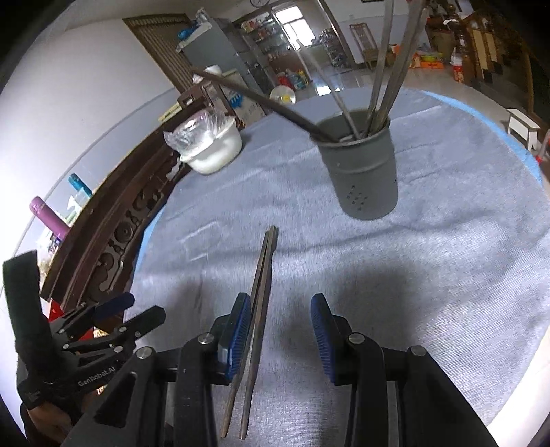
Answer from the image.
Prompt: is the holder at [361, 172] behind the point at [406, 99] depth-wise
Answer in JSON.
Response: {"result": false}

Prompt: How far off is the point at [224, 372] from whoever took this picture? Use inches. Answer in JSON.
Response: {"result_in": 2.5}

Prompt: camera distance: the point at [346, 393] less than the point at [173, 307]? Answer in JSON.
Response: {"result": true}

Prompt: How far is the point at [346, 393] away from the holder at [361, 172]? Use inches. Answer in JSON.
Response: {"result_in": 7.3}

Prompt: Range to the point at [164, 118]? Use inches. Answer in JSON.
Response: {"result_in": 56.1}

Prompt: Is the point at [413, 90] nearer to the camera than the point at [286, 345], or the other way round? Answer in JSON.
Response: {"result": "point at [286, 345]"}

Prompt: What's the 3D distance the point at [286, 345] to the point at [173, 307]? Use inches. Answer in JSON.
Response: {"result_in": 7.5}

